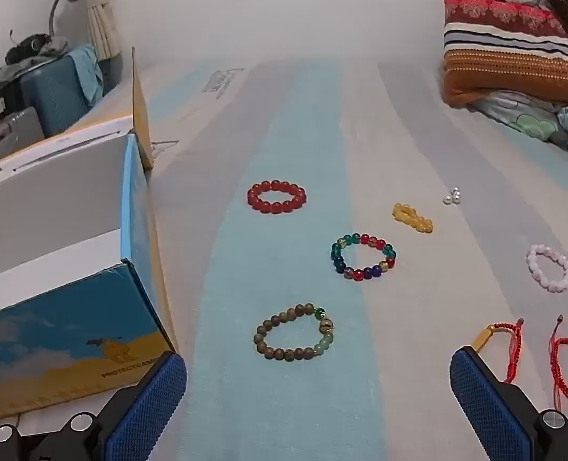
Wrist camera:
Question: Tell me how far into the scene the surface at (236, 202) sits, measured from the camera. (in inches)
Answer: 16.9 in

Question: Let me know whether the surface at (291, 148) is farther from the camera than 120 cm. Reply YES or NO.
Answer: NO

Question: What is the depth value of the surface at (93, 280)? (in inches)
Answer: 6.4 in

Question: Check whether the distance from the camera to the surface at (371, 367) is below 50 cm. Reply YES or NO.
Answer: YES

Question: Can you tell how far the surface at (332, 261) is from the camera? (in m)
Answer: 0.327 m

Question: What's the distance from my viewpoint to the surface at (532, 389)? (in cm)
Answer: 19.0 cm

